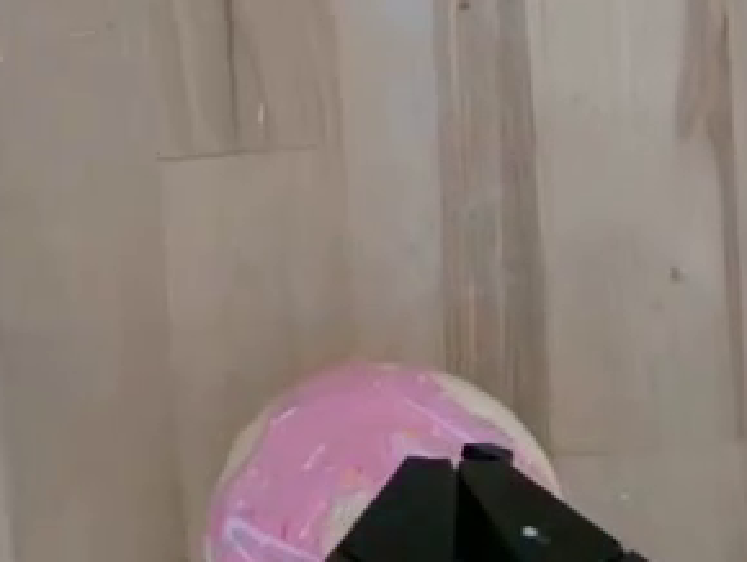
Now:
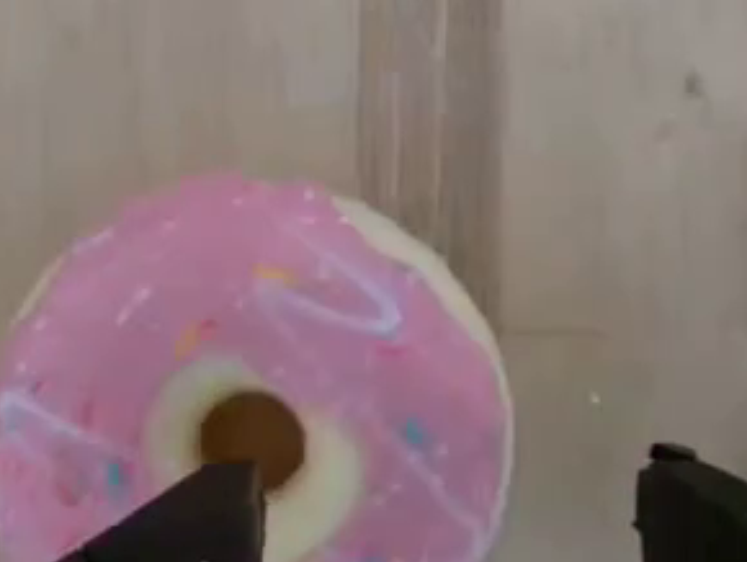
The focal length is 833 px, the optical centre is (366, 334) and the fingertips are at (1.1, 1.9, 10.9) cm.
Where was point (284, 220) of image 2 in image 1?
[402, 393]
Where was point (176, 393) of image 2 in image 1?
[342, 515]
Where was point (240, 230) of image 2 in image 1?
[373, 403]
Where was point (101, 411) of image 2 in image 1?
[293, 529]
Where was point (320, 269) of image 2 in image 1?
[433, 428]
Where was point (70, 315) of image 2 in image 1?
[274, 466]
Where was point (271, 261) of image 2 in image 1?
[401, 424]
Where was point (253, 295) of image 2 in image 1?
[390, 447]
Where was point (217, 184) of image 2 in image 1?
[351, 368]
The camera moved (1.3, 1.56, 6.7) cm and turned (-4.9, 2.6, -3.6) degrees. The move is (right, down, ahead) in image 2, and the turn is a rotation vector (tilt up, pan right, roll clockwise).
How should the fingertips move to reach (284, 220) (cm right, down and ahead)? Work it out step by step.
Same point in image 1: (402, 393)
Lens distortion: small
Corrected for the turn = (402, 393) rotated by (4.9, -2.6, 3.6) degrees = (363, 323)
Disparity in y = 323 - 220 = 103 px
Pixels from centre = 323 - 334 = -11 px
Depth = (focal length * move down - pixels from centre * move ahead) / disparity = (833 * 1.56 - (-11) * 6.7) / 103 = (1299.48 - (-73.7)) / 103 = 1373.18 / 103 = 13.3 cm
Right of the camera = (x - centre x) * depth / focal length = (284 - 366) * 13.3 / 833 = -1.3 cm
Down from the camera = (y - centre y) * depth / focal length = (220 - 334) * 13.3 / 833 = -1.8 cm
From the fingertips = (right, down, depth) - fingertips = (-1.3, -1.8, 13.3) - (1.1, 1.9, 10.9) = (-2.4, -3.7, 2.4) cm
Would the fingertips close on that exact spot? no
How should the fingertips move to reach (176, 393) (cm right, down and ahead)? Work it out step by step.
Same point in image 1: (342, 515)
Lens distortion: small
Corrected for the turn = (342, 515) rotated by (4.9, -2.6, 3.6) degrees = (296, 439)
Disparity in x = 296 - 176 = 120 px
Pixels from centre = 296 - 366 = -70 px
Depth = (focal length * move right - pixels from centre * move ahead) / disparity = (833 * 1.3 - (-70) * 6.7) / 120 = (1082.9 - (-469)) / 120 = 1551.9 / 120 = 12.9 cm
Right of the camera = (x - centre x) * depth / focal length = (176 - 366) * 12.9 / 833 = -2.9 cm
Down from the camera = (y - centre y) * depth / focal length = (393 - 334) * 12.9 / 833 = 0.9 cm
From the fingertips = (right, down, depth) - fingertips = (-2.9, 0.9, 12.9) - (1.1, 1.9, 10.9) = (-4.0, -1.0, 2.0) cm
Would the fingertips close on that exact spot? no
